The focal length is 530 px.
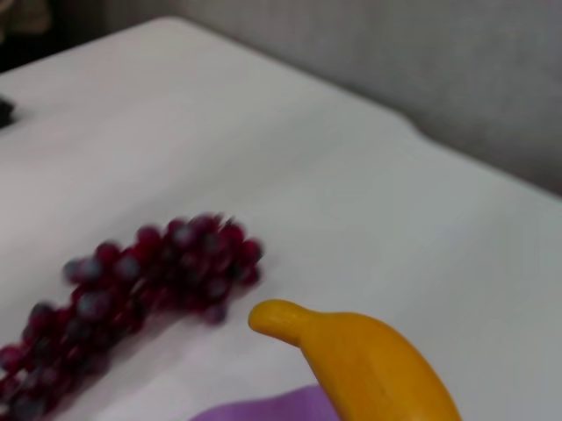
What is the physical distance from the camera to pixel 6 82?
0.621 m

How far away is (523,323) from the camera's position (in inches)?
14.97

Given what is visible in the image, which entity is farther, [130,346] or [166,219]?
[166,219]

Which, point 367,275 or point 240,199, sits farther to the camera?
point 240,199

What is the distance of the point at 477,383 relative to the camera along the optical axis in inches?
13.45

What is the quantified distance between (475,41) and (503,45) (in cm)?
2.7

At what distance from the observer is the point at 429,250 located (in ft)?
1.410

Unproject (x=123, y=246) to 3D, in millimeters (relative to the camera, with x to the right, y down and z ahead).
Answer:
(-132, 28, 431)

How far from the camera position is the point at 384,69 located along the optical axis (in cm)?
60.2

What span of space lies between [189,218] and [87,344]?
0.150m

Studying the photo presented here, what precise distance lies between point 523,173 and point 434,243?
0.591 ft

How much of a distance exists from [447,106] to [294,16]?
0.720 feet

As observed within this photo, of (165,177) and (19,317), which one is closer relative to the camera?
(19,317)

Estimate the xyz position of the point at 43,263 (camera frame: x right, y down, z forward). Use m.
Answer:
(-0.188, 0.040, 0.414)

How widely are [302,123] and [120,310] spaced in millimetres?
302

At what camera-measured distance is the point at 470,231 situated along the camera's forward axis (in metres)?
0.449

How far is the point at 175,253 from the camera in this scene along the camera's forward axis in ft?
1.166

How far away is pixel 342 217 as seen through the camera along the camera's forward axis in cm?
45.7

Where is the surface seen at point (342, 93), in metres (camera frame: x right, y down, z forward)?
(0.064, -0.137, 0.616)

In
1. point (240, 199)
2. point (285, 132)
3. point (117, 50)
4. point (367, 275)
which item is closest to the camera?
point (367, 275)

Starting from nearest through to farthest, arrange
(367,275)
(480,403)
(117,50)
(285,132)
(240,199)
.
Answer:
(480,403) → (367,275) → (240,199) → (285,132) → (117,50)

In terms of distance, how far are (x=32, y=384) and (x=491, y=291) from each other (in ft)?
1.034

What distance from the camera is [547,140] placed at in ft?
1.699
